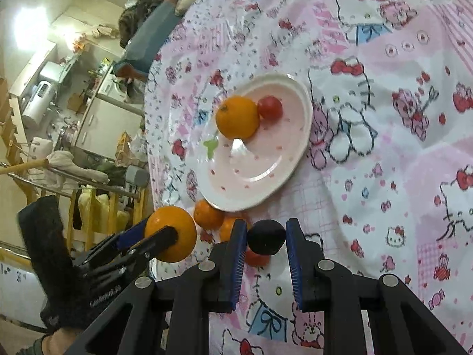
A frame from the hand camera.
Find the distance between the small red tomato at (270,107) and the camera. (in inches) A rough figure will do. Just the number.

10

